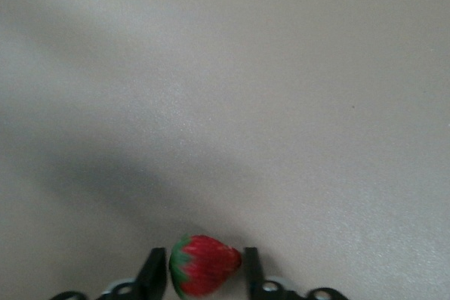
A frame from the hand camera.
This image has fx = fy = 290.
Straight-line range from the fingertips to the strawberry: 0.028 m.
